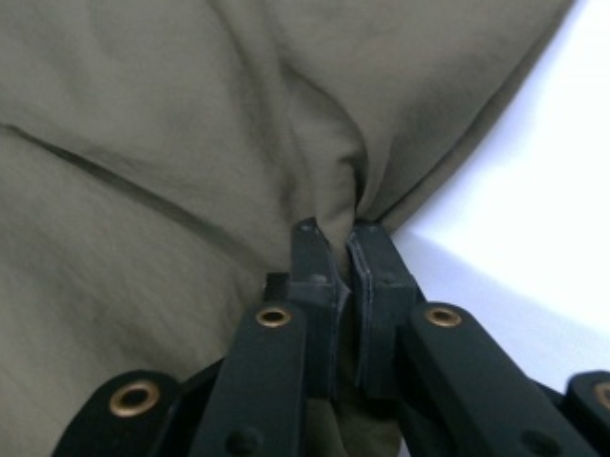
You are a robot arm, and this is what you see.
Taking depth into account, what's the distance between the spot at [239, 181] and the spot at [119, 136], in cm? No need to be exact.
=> Approx. 4 cm
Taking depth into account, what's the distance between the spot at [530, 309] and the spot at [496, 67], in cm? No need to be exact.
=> Approx. 7 cm
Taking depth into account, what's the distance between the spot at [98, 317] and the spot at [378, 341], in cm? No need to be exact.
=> Approx. 8 cm
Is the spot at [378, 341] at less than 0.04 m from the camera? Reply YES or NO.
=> NO
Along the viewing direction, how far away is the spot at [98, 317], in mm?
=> Approx. 112 mm
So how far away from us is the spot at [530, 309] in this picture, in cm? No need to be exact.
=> Approx. 12 cm
